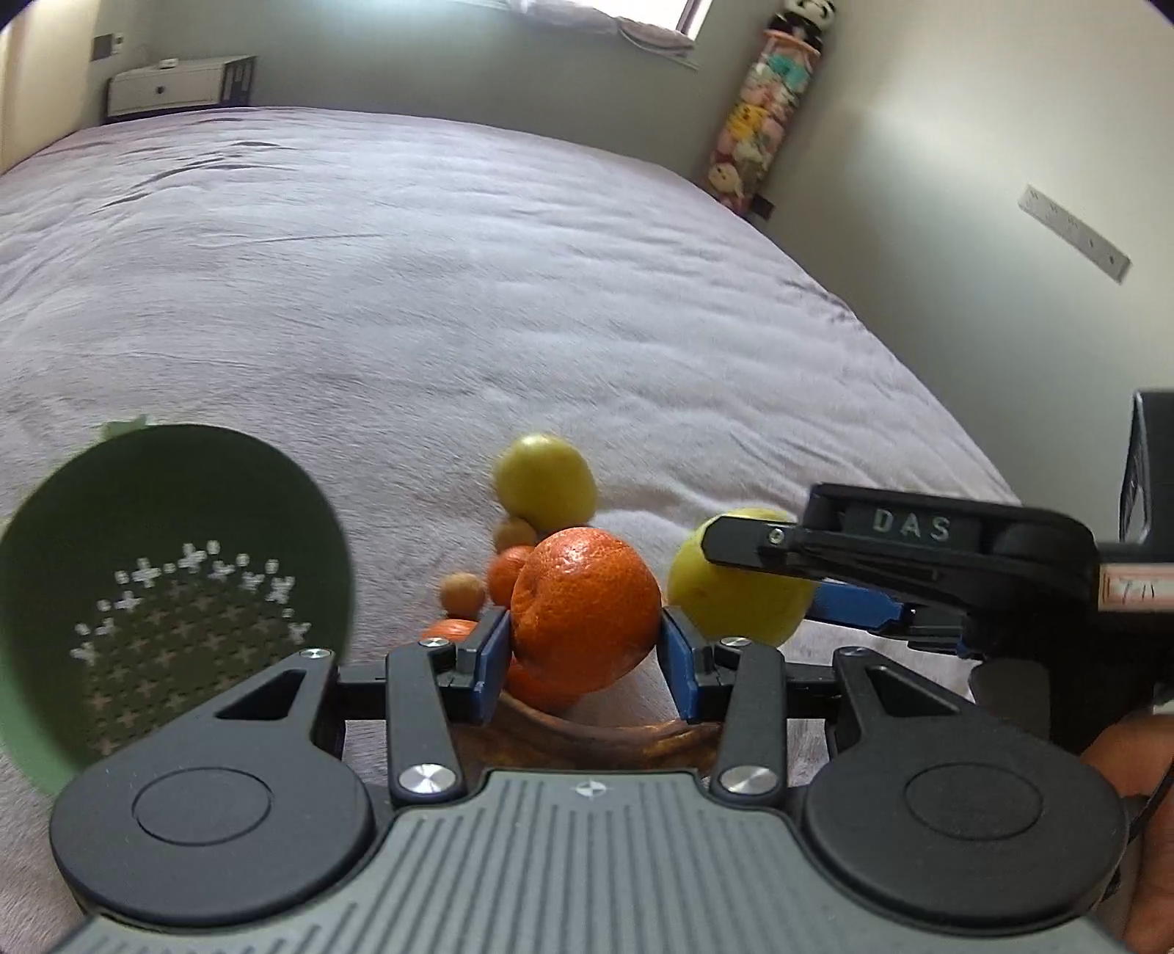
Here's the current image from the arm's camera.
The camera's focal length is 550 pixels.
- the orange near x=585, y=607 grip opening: 41 millimeters
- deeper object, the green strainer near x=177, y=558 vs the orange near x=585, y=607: The green strainer
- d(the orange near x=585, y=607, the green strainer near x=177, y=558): 261 millimeters
